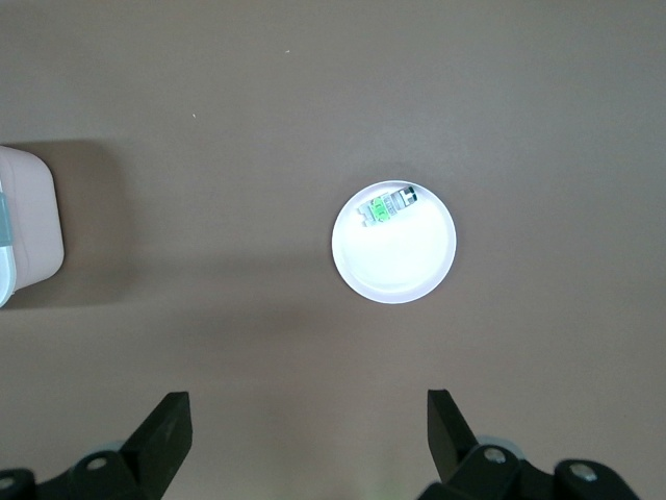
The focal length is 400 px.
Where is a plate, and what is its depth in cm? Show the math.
Pixel: (393, 260)
Opposite edges: (350, 285), (437, 198)
Apparent span = √((437 − 350)² + (285 − 198)²) = 123 px
Actual span ≈ 18.4 cm
Depth = focal length × actual span / apparent span = 400 × 18.4 / 123 = 59.8 cm
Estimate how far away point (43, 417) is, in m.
0.673
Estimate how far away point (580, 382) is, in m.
0.638
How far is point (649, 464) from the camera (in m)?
0.654
